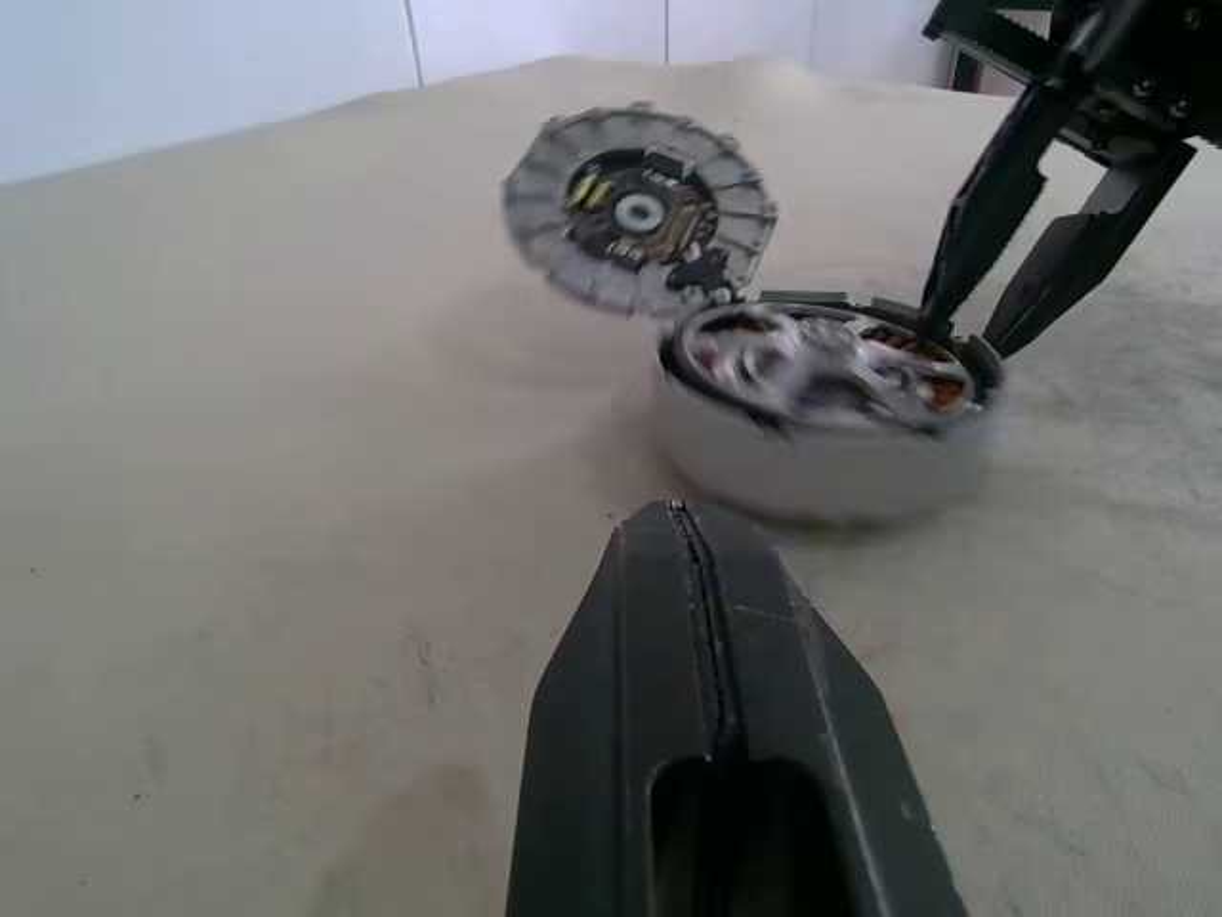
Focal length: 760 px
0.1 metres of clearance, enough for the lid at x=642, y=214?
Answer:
yes
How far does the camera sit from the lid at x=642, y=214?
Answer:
0.218 metres
